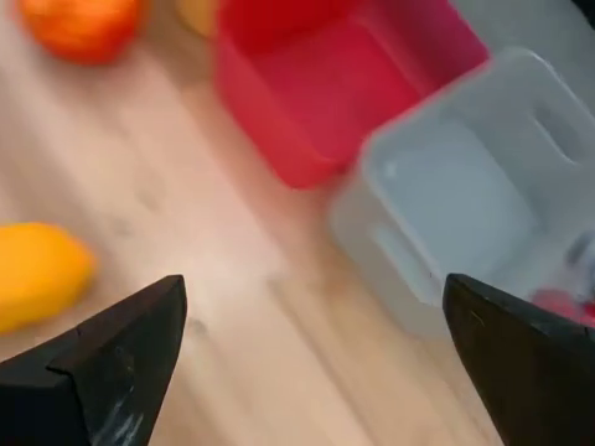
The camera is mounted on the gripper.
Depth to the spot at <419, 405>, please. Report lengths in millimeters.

273 millimeters.

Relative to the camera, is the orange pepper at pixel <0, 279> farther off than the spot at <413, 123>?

No.

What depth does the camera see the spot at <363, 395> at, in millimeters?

263 millimeters.

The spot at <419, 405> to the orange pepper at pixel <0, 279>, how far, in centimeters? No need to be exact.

26 centimeters.

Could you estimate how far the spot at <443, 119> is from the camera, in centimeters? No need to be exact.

33 centimeters.

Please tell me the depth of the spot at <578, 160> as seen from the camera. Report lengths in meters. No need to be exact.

0.32 meters.

